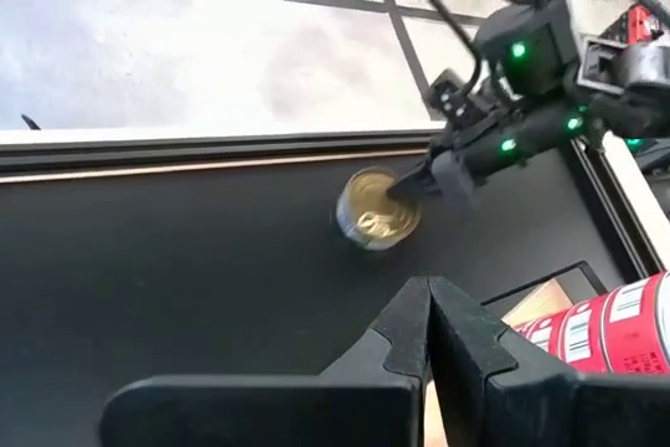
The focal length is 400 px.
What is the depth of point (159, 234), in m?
0.367
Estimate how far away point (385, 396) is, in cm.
3.4
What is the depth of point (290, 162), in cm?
45.3
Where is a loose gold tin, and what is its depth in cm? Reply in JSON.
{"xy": [379, 207], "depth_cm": 44.2}
